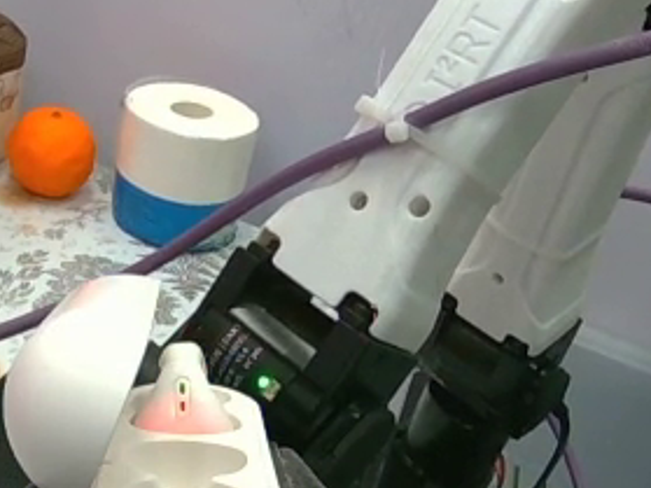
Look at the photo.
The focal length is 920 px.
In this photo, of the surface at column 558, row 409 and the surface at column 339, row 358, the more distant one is the surface at column 558, row 409.
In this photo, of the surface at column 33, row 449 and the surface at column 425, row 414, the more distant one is the surface at column 425, row 414.
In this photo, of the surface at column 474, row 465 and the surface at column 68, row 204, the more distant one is the surface at column 68, row 204.
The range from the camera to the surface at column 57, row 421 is 10.7 cm.
